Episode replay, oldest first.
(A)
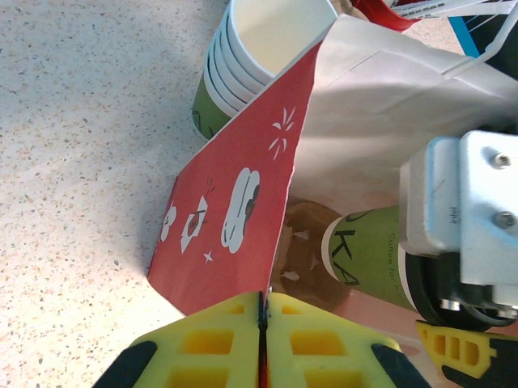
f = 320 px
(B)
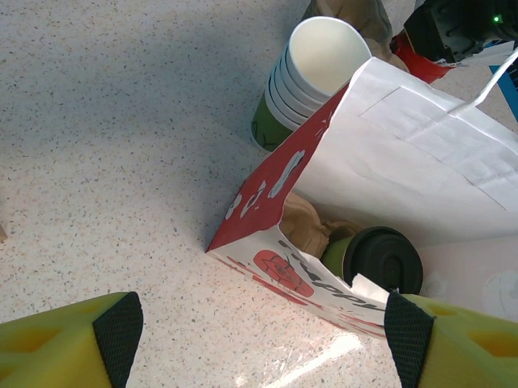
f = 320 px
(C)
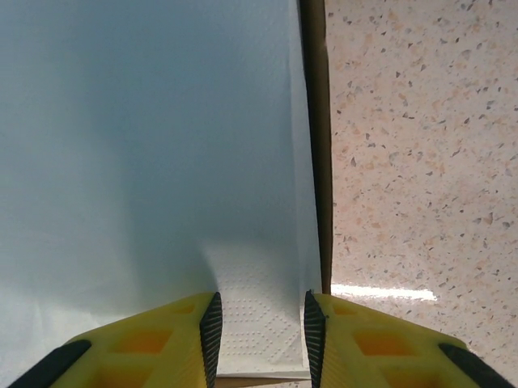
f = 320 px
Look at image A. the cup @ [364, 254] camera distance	21cm
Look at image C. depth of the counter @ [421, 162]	14cm
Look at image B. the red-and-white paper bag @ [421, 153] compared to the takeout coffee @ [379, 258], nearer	the red-and-white paper bag
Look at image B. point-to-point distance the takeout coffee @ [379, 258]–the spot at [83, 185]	33cm
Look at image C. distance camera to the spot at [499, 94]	13cm
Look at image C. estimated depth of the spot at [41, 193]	10cm
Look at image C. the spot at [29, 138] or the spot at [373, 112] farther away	the spot at [373, 112]
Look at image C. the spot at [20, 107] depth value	9cm
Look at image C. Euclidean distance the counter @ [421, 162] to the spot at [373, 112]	3cm
